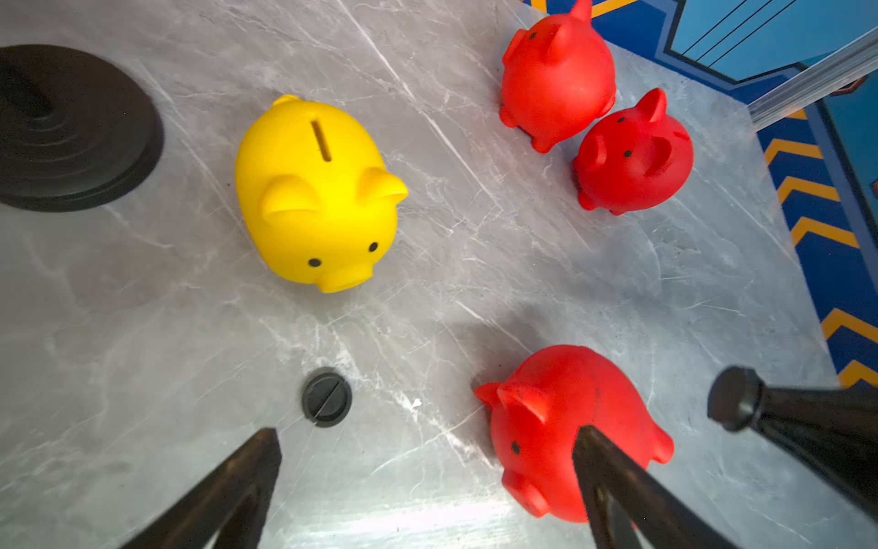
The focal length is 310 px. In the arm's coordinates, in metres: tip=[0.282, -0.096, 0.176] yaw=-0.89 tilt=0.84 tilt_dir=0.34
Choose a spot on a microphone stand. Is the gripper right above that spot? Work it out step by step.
Microphone stand: pixel (72, 128)
Where the gripper would land: (355, 403)
Offset right in the picture ≈ -0.202 m
Offset up in the picture ≈ 0.165 m
Picture right, in the arm's axes = (cos(yaw), sin(yaw)) = (cos(-0.89), sin(-0.89)) = (0.629, -0.777)
Picture up, in the arm's axes = (-sin(yaw), cos(yaw)) = (0.777, 0.629)
Move = offset right · picture right + offset up · picture up = -0.202 · (0.629, -0.777) + 0.165 · (0.777, 0.629) = (0.001, 0.261) m
New position = tip + move = (0.282, -0.096) + (0.001, 0.261) = (0.283, 0.165) m
Distance to move = √(0.001² + 0.261²) = 0.261 m
Lined up (within 0.02 m)? 0.261 ≥ 0.02, so no
